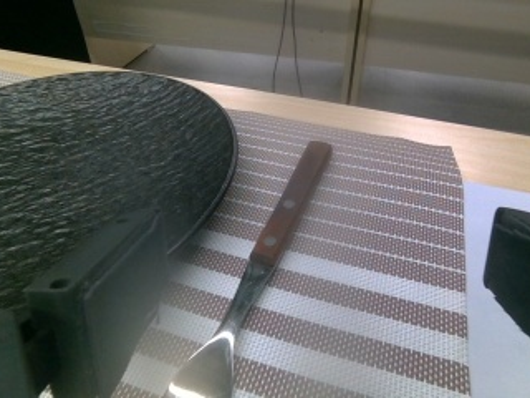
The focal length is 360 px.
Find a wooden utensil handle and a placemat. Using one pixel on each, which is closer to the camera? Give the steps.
Wooden utensil handle: pixel (277, 232), depth ~ 17.8 cm
Placemat: pixel (355, 330), depth ~ 14.9 cm
Depths: 14.9 < 17.8
Closer: placemat
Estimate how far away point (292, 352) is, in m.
0.142
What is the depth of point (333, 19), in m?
1.199
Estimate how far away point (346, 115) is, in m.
0.305
